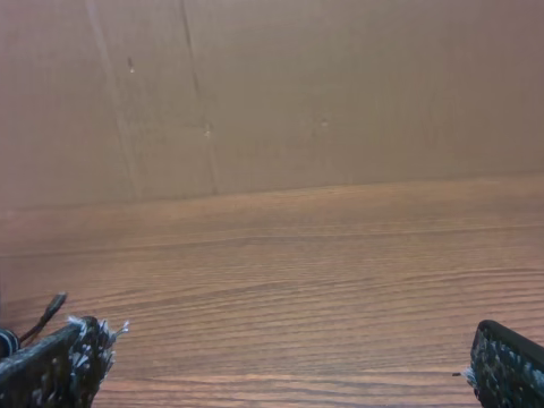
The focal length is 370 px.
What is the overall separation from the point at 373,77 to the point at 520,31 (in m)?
0.218

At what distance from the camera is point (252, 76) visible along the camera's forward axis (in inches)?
22.50

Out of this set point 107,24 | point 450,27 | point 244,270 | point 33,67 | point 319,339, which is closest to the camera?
point 319,339

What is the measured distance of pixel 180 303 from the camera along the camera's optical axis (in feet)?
1.319

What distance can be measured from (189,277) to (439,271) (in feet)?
0.935

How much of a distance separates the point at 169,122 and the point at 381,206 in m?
0.367

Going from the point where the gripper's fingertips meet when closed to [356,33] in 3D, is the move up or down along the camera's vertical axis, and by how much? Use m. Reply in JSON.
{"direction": "up", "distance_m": 0.285}

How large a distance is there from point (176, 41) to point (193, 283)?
1.201ft

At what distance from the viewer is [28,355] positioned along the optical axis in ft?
0.241

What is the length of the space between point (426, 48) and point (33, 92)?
0.624m

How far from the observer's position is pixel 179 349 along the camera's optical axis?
34.2cm

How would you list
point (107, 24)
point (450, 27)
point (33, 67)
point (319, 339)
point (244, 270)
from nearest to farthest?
point (319, 339)
point (244, 270)
point (450, 27)
point (107, 24)
point (33, 67)

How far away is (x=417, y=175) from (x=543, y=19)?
28.0 centimetres

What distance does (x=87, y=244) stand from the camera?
1.804ft

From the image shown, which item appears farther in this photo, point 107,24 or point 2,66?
point 2,66

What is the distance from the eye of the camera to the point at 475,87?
54.3cm

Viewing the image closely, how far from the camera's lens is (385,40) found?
53.0 centimetres

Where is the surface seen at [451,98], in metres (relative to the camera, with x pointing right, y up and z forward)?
(0.280, 0.165, 0.553)

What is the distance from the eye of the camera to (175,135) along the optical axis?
624 millimetres

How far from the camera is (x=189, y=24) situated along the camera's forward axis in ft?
1.802

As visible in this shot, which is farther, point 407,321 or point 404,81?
point 404,81

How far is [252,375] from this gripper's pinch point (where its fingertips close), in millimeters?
237

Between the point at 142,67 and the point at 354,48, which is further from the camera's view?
the point at 142,67

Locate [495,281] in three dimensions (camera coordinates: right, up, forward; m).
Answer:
(0.231, -0.080, 0.363)

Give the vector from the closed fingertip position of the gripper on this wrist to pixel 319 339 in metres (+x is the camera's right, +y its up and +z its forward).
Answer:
(0.037, -0.088, 0.234)

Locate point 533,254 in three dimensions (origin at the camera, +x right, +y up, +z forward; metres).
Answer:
(0.295, -0.057, 0.394)

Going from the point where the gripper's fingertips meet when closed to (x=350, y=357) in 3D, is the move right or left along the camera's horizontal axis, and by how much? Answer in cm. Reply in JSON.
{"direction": "right", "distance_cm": 6.1}
